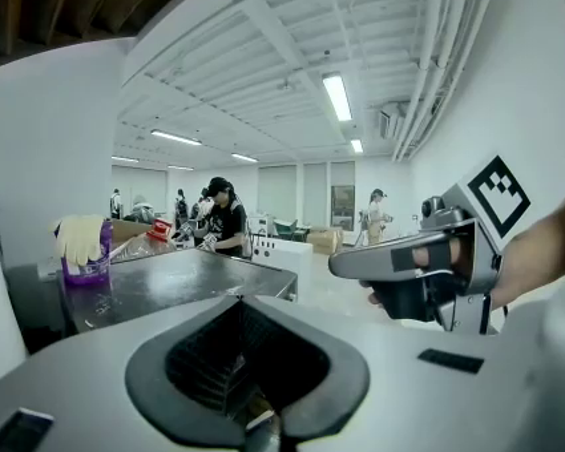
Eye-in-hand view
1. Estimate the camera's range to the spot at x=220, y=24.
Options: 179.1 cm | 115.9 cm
115.9 cm
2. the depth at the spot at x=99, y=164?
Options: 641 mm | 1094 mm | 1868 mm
1094 mm
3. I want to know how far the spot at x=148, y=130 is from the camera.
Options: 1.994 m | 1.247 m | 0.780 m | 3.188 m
3.188 m
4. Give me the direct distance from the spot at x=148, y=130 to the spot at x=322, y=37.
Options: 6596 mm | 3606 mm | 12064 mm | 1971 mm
3606 mm
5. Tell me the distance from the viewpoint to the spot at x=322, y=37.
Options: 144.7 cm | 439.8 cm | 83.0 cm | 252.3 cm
144.7 cm
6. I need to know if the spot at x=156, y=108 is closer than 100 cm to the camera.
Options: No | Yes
No
